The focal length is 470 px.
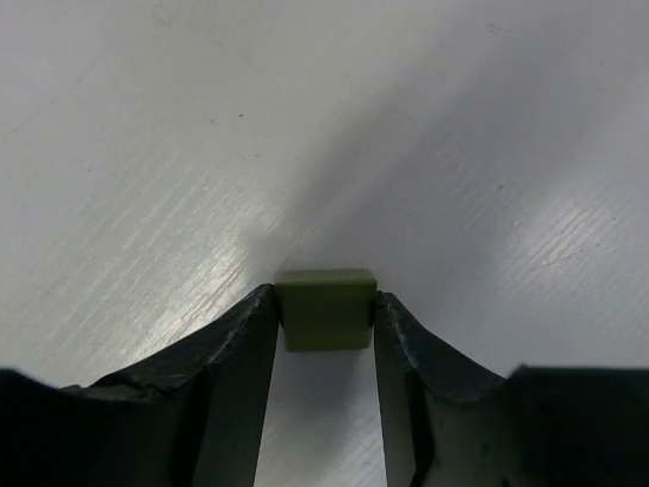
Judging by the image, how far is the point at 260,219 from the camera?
0.155 metres

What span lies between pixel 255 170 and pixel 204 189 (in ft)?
0.059

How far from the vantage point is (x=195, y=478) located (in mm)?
70

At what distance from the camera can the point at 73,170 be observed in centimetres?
15.4

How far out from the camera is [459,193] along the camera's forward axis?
0.155m

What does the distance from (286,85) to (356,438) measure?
0.400ft

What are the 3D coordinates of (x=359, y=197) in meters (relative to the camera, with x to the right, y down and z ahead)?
(0.012, -0.015, 0.155)

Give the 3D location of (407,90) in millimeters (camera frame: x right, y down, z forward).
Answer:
(28, -51, 154)

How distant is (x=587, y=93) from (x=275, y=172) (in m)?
0.109

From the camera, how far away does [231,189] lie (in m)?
0.155

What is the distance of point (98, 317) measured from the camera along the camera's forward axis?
157 millimetres

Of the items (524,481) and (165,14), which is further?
(165,14)

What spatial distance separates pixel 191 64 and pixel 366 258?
0.086m

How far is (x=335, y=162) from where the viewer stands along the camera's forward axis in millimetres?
155

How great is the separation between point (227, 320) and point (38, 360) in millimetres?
86

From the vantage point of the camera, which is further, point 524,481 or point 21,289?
point 21,289

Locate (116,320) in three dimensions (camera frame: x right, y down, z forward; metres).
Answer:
(-0.070, 0.026, 0.157)

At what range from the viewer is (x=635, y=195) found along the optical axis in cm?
15.6

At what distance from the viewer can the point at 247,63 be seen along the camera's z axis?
0.502 feet

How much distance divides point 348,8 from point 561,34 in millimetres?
72
